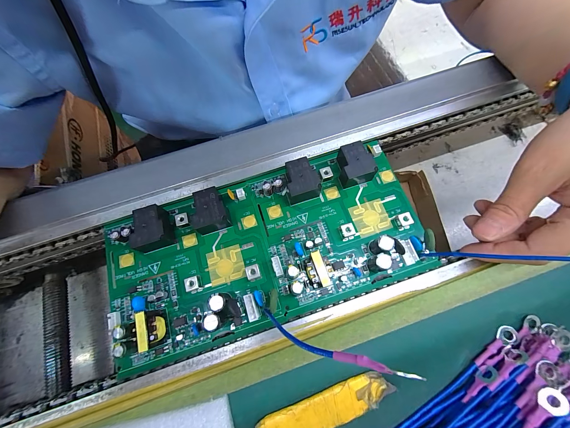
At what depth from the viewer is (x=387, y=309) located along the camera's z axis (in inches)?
6.71

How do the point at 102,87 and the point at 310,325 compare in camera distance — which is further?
the point at 102,87

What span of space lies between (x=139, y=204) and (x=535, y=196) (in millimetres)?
293

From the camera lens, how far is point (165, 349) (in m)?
0.179

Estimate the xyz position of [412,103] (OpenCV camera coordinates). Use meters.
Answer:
(0.123, -0.106, 0.232)

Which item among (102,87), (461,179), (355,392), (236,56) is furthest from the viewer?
(461,179)

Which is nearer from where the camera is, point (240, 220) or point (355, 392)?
point (355, 392)

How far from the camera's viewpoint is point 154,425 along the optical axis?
14.7 cm

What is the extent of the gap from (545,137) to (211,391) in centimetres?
27.3

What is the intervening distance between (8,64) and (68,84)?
1.36 inches

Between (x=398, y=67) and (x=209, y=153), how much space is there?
556 millimetres

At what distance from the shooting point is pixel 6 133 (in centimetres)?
17.4

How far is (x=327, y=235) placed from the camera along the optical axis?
20.3 centimetres

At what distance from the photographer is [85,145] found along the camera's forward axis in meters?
0.500

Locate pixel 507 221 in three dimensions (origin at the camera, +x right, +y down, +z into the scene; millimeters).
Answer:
(151, 5, 164)

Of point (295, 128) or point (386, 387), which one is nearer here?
point (386, 387)

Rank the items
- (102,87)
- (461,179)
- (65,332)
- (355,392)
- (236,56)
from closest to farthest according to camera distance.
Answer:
(355,392)
(236,56)
(102,87)
(65,332)
(461,179)

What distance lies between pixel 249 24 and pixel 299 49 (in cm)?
6.3

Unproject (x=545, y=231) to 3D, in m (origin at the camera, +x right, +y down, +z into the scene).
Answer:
(0.160, 0.011, 0.148)

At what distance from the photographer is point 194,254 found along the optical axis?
0.202 metres

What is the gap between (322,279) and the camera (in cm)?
19.0

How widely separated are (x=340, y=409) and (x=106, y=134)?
718 millimetres

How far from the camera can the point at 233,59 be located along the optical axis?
18.1 centimetres
